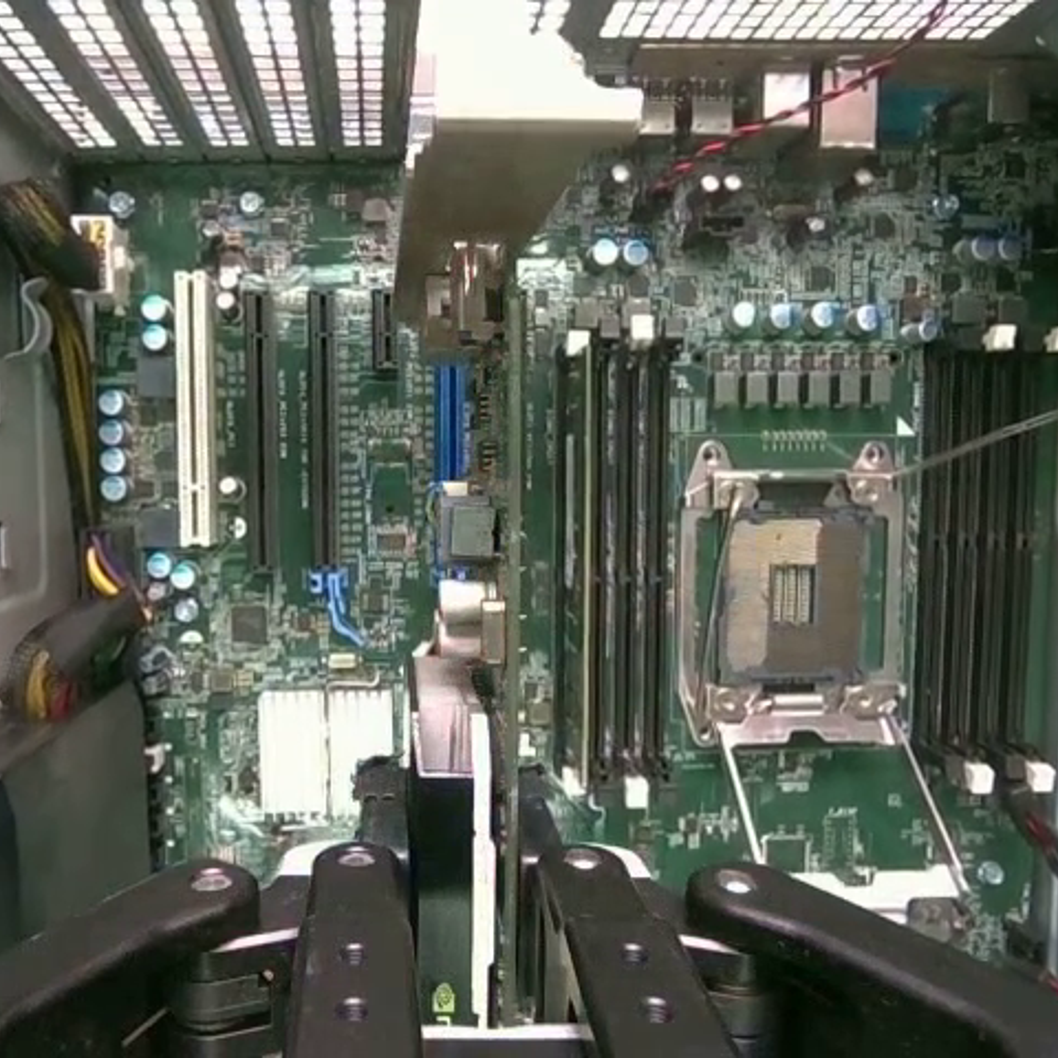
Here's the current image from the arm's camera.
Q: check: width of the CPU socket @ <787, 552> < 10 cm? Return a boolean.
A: True
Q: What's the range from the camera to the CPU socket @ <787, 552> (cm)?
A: Its depth is about 28.9 cm.
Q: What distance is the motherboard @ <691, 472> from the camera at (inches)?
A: Estimated at 11.4 in.
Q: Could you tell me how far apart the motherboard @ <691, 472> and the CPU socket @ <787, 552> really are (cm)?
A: About 4.2 cm apart.
